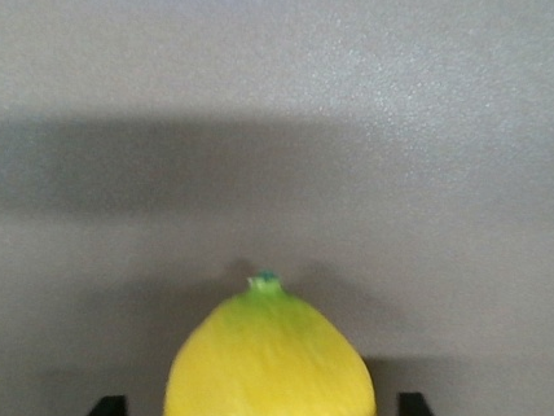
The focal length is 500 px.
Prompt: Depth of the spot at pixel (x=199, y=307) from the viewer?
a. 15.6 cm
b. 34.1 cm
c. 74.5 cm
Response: a

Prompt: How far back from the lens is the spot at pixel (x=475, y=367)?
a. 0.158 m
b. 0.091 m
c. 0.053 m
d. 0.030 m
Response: a

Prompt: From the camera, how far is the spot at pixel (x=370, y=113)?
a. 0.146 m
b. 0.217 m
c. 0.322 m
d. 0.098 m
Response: a

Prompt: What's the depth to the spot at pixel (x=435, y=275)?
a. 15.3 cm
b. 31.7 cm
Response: a

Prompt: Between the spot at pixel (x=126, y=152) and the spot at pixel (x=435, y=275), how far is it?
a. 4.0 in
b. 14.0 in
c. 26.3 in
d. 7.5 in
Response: a

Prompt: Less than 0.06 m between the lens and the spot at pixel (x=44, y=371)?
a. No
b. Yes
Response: a

